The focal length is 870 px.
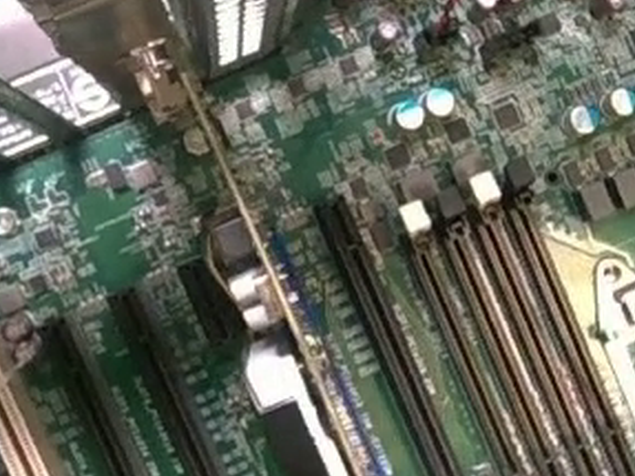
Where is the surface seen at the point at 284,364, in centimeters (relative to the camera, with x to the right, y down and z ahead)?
(-0.7, 2.5, 17.5)

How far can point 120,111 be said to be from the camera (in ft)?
0.760

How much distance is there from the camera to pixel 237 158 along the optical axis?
0.245m

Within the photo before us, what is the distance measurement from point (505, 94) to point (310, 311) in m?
0.083

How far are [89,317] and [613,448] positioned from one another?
153 millimetres

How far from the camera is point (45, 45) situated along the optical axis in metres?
0.149

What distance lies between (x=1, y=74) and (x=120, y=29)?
24mm

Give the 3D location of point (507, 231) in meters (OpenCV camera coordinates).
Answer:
(0.054, -0.002, 0.250)

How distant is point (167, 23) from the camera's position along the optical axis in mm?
161

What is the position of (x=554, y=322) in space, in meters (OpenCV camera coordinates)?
(0.067, 0.024, 0.249)

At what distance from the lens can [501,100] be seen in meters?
0.251

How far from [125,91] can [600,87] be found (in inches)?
5.36

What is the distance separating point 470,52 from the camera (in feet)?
0.820

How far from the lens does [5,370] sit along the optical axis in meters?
0.226

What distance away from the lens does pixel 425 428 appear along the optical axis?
241 millimetres

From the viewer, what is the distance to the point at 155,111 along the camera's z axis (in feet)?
0.599

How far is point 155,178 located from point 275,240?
0.037 metres

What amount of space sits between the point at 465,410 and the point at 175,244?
9.5 centimetres
